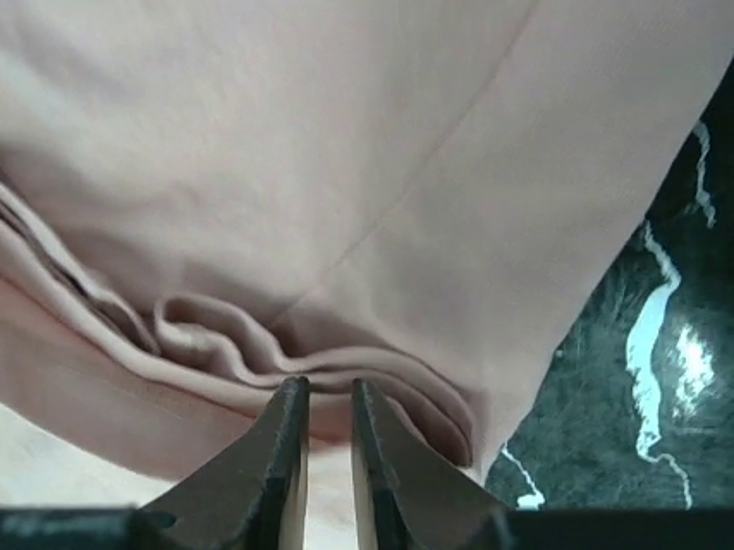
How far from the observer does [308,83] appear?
15.4cm

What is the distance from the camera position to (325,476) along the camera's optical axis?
0.19 m

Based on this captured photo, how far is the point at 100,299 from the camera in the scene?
19.1 cm

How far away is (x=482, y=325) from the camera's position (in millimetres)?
162

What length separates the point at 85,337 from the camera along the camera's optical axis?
0.645ft

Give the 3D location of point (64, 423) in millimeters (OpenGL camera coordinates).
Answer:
(-87, -43, -187)

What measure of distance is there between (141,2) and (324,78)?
0.165ft

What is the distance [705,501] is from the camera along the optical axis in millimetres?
169

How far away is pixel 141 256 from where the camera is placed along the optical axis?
0.613 feet

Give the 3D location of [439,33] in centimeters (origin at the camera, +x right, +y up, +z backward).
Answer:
(1.4, 4.9, -13.9)

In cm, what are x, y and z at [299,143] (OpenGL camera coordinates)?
(-1.6, 3.1, -16.0)

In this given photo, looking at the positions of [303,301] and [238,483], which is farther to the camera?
[303,301]

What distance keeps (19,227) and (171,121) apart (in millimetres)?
66

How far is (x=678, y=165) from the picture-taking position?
0.457ft

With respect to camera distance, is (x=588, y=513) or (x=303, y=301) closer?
(x=588, y=513)

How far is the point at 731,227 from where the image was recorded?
14.0cm

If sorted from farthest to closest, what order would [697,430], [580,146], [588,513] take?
[697,430], [580,146], [588,513]

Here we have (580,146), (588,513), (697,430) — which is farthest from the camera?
(697,430)

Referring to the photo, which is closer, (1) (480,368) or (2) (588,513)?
(2) (588,513)

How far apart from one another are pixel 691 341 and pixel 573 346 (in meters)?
0.03

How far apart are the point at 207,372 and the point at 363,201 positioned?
0.07 metres

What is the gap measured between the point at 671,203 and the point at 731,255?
1.6cm

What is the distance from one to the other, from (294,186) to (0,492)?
20.8 centimetres
